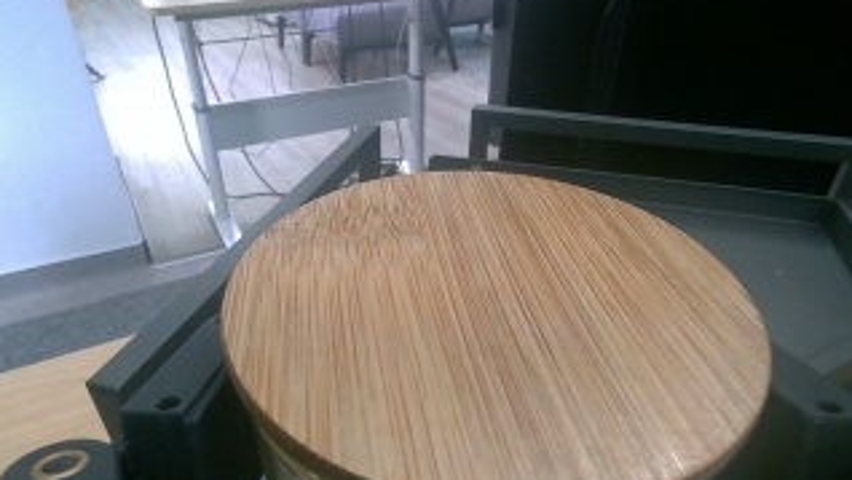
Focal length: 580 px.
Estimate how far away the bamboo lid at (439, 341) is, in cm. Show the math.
True span ~ 6.2 cm
Opposite edges: (226, 316), (766, 381)
Apparent span = sqrt((766 - 226)**2 + (381 - 316)**2) = 544 px
Depth = focal length * true span / apparent span = 580 * 6.2 / 544 = 6.6 cm
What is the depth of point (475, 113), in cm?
37.7
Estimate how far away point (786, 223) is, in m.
0.354
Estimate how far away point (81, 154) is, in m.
1.654
